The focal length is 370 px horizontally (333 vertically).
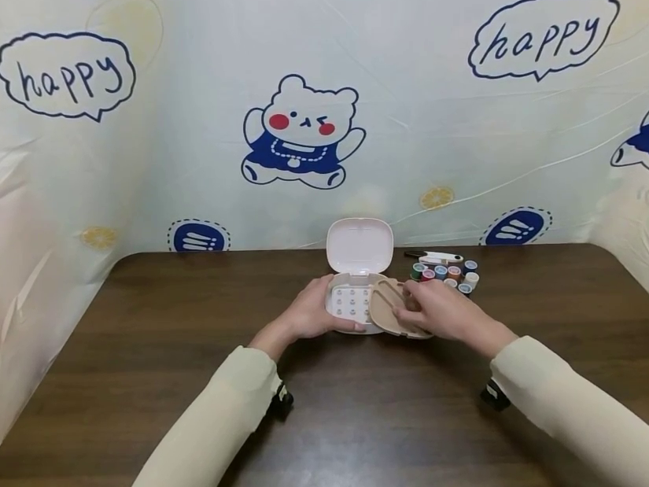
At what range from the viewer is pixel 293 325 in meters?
0.503

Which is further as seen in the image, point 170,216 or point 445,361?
point 170,216

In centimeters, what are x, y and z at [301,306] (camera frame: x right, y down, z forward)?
(-3.2, 10.0, 53.1)

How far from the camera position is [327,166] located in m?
0.617

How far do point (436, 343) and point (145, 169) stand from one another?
0.570 meters

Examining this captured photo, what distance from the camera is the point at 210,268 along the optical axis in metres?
0.768

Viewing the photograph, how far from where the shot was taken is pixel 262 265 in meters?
0.755

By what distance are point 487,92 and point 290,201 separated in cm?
37.0

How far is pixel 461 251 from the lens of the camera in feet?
2.606

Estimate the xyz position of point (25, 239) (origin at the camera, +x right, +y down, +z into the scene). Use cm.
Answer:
(-46.4, -0.7, 58.9)

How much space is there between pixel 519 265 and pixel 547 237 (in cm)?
9.1

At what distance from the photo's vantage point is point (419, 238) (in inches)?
29.00

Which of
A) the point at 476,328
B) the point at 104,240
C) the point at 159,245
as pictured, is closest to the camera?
the point at 476,328

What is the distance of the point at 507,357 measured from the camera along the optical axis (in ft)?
1.402

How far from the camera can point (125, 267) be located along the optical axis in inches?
31.18

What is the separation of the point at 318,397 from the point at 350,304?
0.599 ft

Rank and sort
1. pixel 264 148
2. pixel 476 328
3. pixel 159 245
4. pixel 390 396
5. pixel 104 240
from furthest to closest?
pixel 159 245
pixel 104 240
pixel 264 148
pixel 390 396
pixel 476 328

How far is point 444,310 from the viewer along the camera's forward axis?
49.8 centimetres

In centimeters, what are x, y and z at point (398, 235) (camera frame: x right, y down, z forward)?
(14.8, -1.8, 72.5)

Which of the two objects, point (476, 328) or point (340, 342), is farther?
point (340, 342)

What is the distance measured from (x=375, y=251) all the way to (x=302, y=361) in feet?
0.780

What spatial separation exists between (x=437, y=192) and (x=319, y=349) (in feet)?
1.193
